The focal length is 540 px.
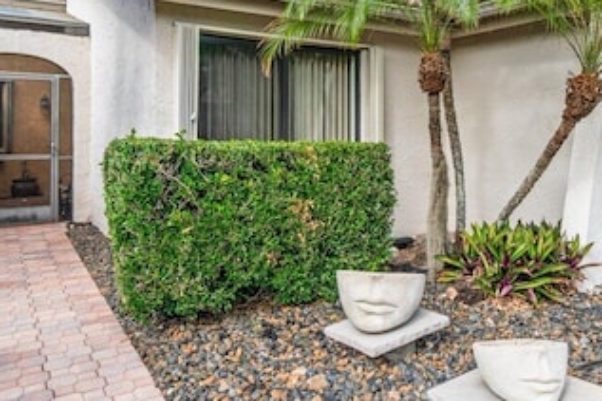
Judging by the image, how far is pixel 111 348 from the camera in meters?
6.93

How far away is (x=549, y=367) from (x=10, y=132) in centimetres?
1297

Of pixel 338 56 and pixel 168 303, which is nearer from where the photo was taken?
pixel 168 303

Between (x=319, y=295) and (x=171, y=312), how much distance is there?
197 centimetres

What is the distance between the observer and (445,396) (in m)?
4.44

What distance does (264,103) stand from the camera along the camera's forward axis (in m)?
9.98

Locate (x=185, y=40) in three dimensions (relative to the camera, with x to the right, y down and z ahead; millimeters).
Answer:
(-1903, -2714, 9040)

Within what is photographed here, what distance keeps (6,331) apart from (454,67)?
30.3 ft

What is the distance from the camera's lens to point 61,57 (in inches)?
516

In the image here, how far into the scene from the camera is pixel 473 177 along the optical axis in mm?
11387

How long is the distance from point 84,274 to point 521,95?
8.51m

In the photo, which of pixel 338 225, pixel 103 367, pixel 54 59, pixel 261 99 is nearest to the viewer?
pixel 103 367

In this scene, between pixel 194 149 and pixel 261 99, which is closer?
pixel 194 149

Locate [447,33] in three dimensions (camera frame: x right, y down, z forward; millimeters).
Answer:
(2180, -2489, 7481)

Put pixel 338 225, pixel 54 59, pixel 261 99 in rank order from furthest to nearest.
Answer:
1. pixel 54 59
2. pixel 261 99
3. pixel 338 225

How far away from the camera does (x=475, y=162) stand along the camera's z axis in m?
11.3

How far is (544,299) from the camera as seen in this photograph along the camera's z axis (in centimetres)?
746

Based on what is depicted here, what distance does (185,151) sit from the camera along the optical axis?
22.3 feet

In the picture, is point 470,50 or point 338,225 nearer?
point 338,225

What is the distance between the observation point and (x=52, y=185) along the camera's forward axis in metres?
13.7

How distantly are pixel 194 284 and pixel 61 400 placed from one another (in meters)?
1.76

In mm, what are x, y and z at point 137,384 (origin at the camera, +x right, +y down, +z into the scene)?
(-1592, 1803, 6056)

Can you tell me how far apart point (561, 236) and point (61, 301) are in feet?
24.4
